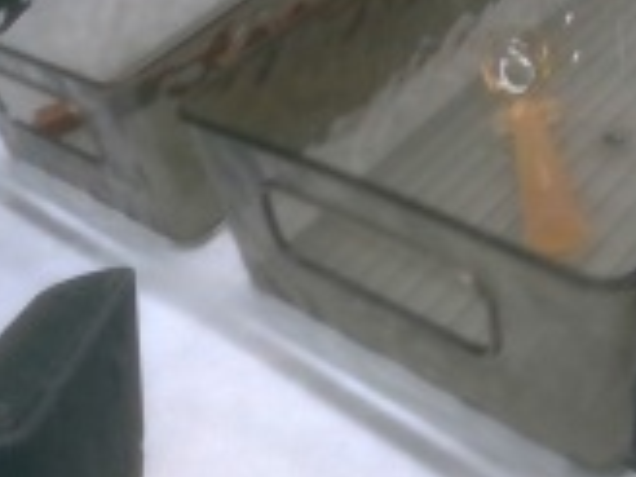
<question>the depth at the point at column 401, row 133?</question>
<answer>34.9 centimetres.</answer>
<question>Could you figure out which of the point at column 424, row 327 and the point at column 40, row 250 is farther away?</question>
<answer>The point at column 40, row 250.</answer>
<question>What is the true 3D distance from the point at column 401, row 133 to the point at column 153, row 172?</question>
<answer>10.4 centimetres.</answer>
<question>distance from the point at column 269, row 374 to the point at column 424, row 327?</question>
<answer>6.3 centimetres.</answer>
